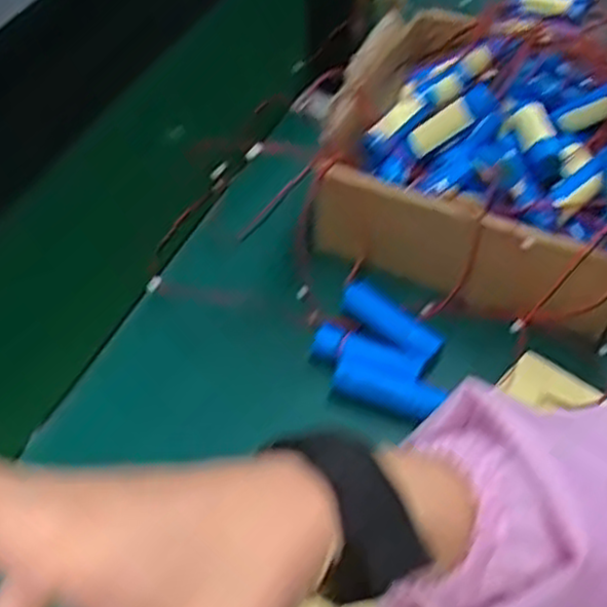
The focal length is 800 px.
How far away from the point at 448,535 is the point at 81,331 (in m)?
0.511

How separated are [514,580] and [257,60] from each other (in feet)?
2.035

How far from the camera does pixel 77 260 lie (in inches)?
27.65

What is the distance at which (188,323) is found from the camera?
49.0 centimetres

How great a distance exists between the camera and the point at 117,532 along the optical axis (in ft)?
0.657

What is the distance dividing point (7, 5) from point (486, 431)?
7.017 feet

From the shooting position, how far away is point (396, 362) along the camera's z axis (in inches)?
18.07

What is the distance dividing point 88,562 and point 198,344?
0.297 metres

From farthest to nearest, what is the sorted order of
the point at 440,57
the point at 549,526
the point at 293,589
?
the point at 440,57, the point at 549,526, the point at 293,589

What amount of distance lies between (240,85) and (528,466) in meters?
0.623

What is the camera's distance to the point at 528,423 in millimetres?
277

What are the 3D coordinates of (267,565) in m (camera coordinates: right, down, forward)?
(-0.010, 0.071, 0.214)

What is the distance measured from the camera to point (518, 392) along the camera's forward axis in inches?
17.77

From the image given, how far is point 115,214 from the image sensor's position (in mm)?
680

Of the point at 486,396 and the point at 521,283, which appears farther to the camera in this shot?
the point at 521,283

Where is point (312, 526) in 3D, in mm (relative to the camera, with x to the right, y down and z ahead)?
(3, 65, 228)

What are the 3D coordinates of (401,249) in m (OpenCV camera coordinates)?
(0.060, -0.033, 0.495)

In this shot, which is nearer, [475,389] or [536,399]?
[475,389]

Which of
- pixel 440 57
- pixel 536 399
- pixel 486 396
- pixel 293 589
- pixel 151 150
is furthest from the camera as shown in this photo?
pixel 151 150

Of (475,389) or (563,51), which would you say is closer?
(475,389)

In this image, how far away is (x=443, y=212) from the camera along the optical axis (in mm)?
461

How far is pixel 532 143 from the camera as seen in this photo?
1.663 feet

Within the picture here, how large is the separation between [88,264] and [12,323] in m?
0.093
